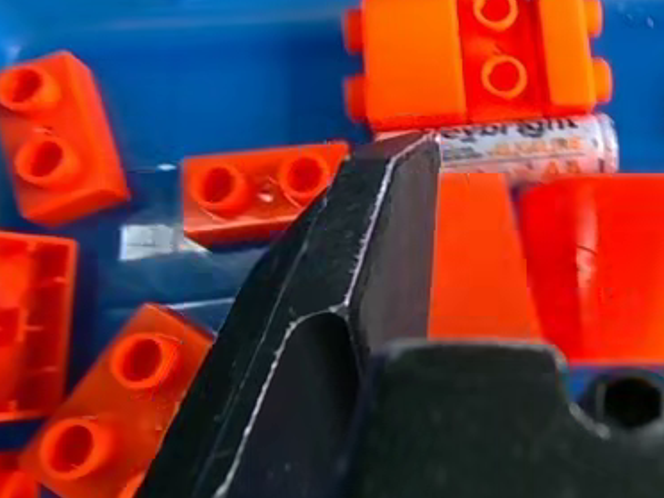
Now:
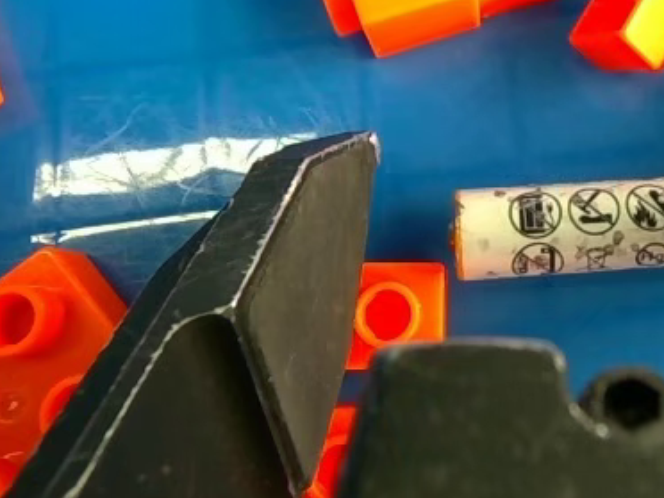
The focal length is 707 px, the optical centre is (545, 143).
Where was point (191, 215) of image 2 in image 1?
hidden
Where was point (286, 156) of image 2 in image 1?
on the gripper
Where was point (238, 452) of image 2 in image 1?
on the gripper
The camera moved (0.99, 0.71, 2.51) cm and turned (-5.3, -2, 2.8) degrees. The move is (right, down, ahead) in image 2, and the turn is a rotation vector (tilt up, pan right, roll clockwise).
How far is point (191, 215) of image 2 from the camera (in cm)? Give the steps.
In image 1: hidden, so can't triangulate
Depth ≈ 11.6 cm
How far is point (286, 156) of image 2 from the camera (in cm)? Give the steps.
In image 1: it moves with the camera, so can't triangulate
Depth ≈ 8.6 cm
